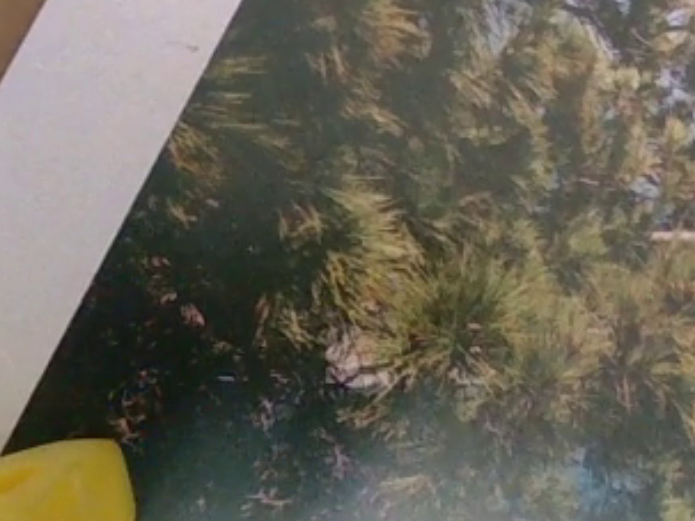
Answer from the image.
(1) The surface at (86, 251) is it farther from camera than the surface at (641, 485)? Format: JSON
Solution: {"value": false}
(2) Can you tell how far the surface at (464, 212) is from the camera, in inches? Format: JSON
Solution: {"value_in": 4.2}
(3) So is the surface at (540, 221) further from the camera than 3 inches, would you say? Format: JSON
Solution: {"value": true}
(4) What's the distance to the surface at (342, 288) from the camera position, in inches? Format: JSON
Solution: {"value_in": 4.1}
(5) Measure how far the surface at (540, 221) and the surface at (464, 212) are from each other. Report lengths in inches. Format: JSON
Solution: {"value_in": 0.4}
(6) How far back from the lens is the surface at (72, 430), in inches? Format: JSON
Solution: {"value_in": 3.9}
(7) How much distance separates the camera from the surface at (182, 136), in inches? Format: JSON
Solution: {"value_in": 3.8}
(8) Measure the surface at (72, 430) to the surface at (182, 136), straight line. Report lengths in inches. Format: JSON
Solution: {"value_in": 1.3}
